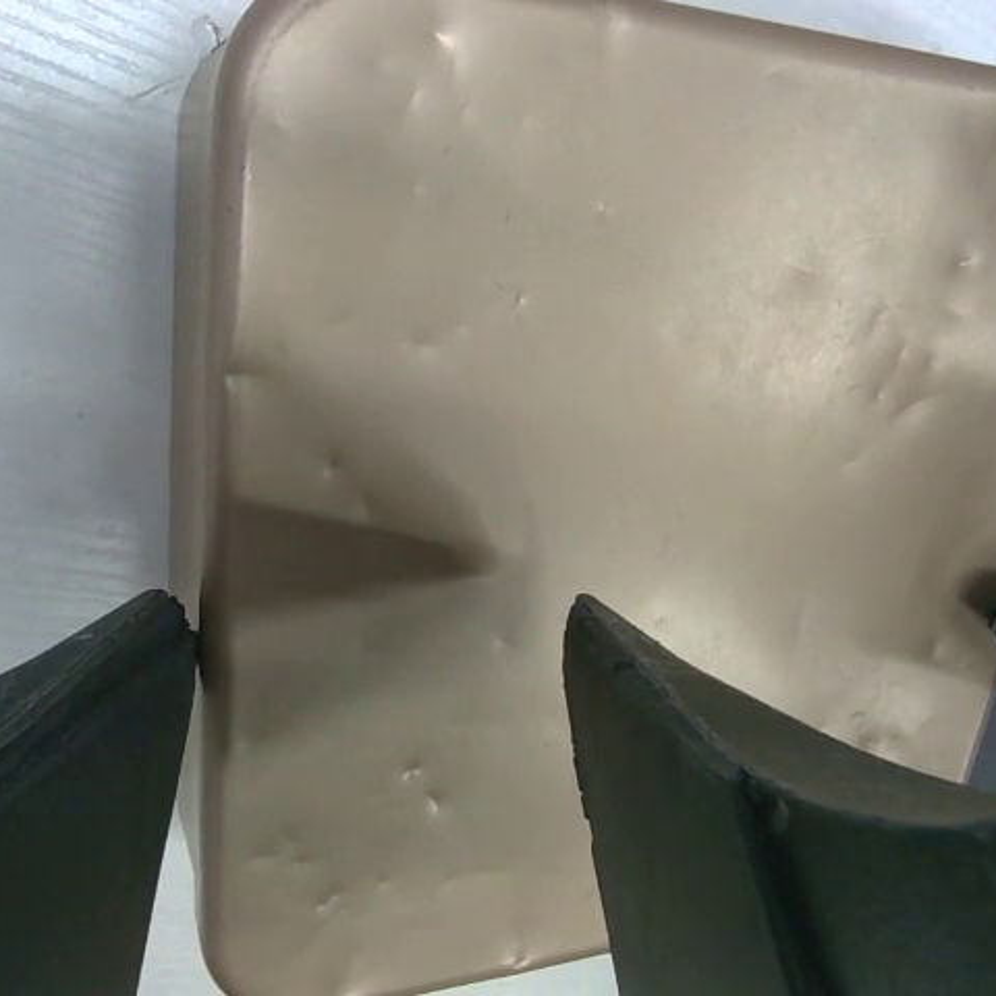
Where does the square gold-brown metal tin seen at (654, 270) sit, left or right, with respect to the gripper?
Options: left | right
right
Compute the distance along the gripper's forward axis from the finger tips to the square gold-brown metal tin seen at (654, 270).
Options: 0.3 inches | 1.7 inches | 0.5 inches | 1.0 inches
1.7 inches
